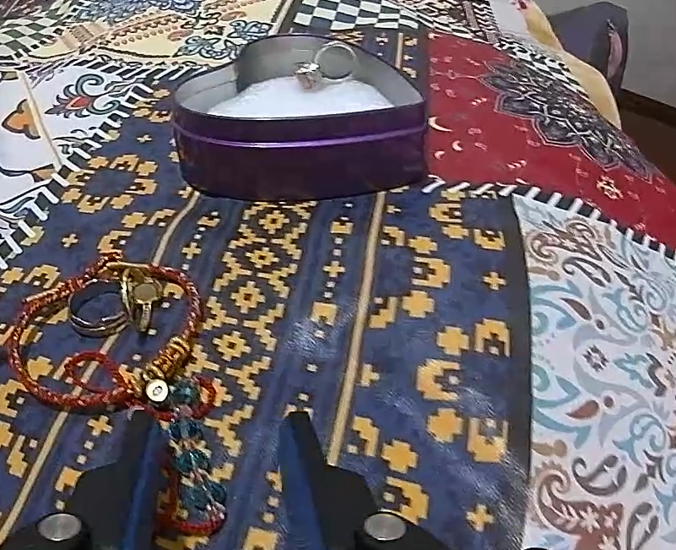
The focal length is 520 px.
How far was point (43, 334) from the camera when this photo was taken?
0.471ft

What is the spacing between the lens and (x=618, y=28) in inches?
45.10

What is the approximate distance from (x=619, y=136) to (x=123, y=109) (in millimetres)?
280

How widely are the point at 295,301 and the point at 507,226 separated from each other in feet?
0.27

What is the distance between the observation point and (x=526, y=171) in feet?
0.70

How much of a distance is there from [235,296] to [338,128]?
0.07 m

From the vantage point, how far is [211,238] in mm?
179

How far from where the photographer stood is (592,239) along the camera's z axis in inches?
7.45

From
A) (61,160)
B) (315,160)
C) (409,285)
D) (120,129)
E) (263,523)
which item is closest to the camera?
(263,523)

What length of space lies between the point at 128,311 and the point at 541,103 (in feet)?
0.78

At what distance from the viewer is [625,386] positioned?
0.14 m

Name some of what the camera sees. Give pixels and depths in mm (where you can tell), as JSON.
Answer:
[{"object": "silver ring", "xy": [327, 65]}, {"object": "beaded teal strand", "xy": [191, 459]}, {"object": "red cord bracelet", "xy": [95, 342]}, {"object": "bedspread", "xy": [610, 334], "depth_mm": 151}, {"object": "purple heart-shaped box", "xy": [301, 138], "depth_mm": 181}]

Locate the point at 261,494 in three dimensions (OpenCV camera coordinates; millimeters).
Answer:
(-17, 52, 116)

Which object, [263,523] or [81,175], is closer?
[263,523]

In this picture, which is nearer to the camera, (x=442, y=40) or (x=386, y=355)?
(x=386, y=355)

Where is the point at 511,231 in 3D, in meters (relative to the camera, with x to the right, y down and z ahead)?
(0.063, -0.016, 0.181)

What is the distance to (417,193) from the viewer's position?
0.664 ft

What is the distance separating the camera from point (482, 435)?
0.13 metres
